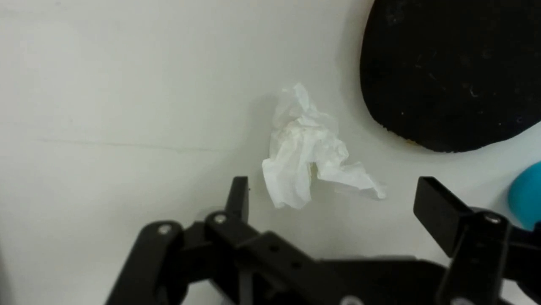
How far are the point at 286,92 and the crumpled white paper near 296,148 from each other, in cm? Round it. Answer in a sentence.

A string stretched from the point at 286,92 to the crumpled white paper near 296,148 would measure 4 centimeters.

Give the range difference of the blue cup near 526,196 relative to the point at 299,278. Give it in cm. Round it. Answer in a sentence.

The depth gap between the point at 299,278 and the farther blue cup near 526,196 is 16 centimeters.

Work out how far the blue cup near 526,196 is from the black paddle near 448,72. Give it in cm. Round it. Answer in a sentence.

A straight line from the blue cup near 526,196 to the black paddle near 448,72 would be 13 centimeters long.

